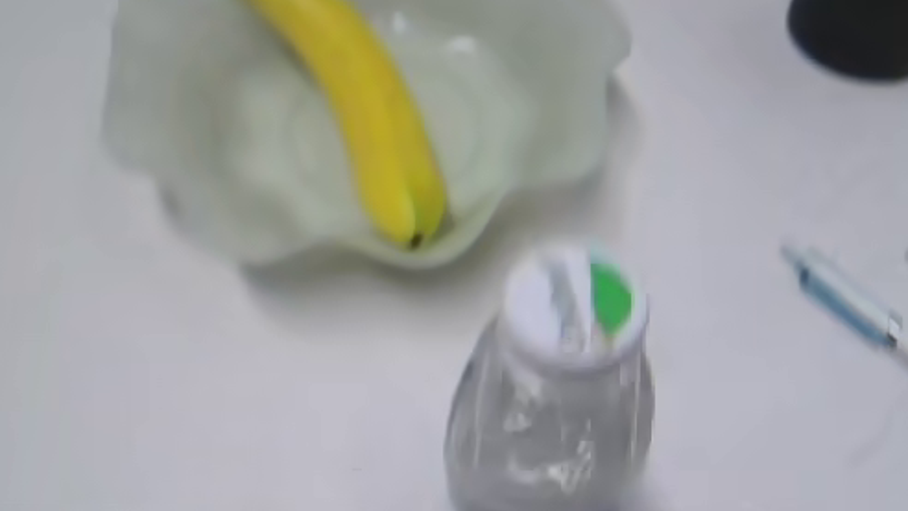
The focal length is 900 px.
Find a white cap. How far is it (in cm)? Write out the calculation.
Position in the image: (574, 312)
Edge pixels: (505, 296), (646, 324)
Size in pixels = sqrt((646 - 505)**2 + (324 - 296)**2) = 144 px
Physical size ~ 3.0 cm
Depth = focal length * physical size / size in pixels = 900 * 3.0 / 144 = 18.8 cm
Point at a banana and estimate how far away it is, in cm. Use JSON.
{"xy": [333, 39], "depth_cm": 38.8}
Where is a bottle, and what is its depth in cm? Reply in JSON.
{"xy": [554, 401], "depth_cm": 20.1}
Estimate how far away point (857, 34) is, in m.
0.422
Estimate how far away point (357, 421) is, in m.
0.352
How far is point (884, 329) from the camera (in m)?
0.372
